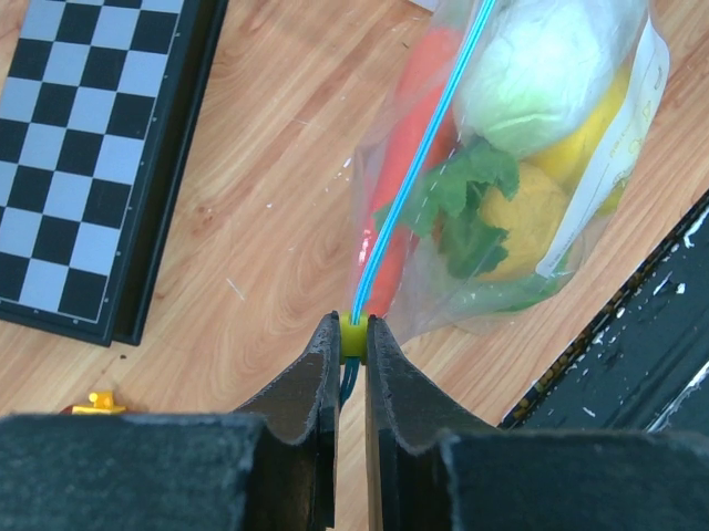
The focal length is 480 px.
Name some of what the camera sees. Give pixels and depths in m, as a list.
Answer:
- zip-top bag (600, 143): 0.203 m

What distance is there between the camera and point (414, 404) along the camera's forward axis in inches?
3.22

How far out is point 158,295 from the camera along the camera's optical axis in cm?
38.8

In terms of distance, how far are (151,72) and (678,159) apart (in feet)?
1.30

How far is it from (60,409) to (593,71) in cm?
43.7

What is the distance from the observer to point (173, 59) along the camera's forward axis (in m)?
0.37

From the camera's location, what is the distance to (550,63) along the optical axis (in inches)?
6.94

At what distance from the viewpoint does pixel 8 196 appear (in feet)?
1.25

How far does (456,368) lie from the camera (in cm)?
34.0

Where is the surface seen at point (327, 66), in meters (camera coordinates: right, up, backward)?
(-0.022, 0.162, -0.390)

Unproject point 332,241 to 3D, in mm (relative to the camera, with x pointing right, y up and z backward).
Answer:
(-17, 18, -369)

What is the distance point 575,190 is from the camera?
204 millimetres

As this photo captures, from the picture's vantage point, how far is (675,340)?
31.8 cm

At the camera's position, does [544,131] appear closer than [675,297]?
Yes

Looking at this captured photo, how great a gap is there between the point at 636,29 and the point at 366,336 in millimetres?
179

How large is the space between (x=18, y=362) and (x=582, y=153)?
45.0cm

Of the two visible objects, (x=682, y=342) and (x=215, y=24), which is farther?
(x=215, y=24)
